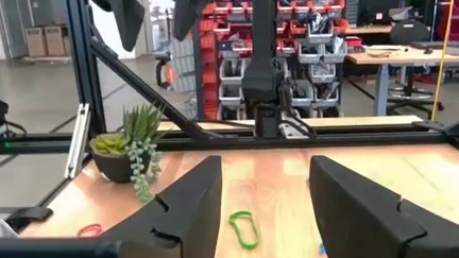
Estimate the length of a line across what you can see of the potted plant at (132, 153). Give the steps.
Actual span ≈ 10.6 cm
Opposite edges: (93, 154), (160, 153)
Span in the image = √((160 − 93)² + (154 − 153)²) = 67 px
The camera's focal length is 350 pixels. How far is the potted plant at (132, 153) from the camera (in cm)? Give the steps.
Depth = focal length × actual span ÷ span in the image = 350 × 10.6 ÷ 67 = 55.4 cm
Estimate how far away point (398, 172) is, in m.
0.574
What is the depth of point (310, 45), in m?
2.116
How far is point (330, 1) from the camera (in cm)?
204.7
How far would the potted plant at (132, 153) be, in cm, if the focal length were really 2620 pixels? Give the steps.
Depth = focal length × actual span ÷ span in the image = 2620 × 10.6 ÷ 67 = 414.5 cm
